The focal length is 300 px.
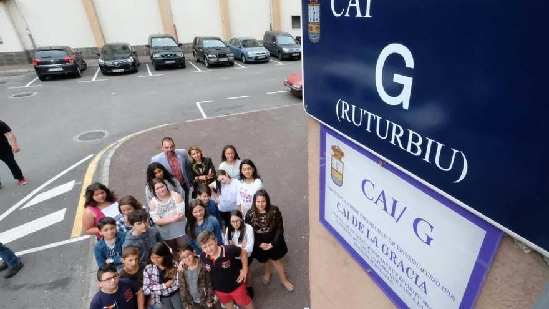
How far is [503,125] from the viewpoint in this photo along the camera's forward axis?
2.46 ft

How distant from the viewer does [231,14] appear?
2078 centimetres

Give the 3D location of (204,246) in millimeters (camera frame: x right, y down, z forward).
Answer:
(-690, 915, 2928)

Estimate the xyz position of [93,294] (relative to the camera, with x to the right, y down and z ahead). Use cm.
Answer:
(-232, 180, 380)

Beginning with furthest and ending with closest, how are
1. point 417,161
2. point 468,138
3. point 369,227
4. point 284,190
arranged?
point 284,190 > point 369,227 > point 417,161 > point 468,138

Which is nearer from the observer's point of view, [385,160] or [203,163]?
[385,160]

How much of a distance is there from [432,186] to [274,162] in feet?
19.3

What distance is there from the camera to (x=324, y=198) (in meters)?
1.72

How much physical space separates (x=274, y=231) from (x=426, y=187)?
8.83 ft

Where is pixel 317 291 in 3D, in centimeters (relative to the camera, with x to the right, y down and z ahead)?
(30, 96, 206)

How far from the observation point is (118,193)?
575cm

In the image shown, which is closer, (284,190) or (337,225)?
(337,225)

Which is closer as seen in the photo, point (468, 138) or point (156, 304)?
point (468, 138)

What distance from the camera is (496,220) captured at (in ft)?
2.73

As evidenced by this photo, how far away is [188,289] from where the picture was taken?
319 cm

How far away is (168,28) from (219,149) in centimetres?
1534

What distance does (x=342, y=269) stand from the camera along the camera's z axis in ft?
5.70

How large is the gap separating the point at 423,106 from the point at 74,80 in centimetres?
1733

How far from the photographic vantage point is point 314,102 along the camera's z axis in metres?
1.52

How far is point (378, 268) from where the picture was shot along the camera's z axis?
143cm

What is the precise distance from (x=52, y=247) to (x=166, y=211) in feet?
7.55

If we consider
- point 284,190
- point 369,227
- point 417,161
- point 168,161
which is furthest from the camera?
point 284,190

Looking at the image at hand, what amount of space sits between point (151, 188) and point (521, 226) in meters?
3.76
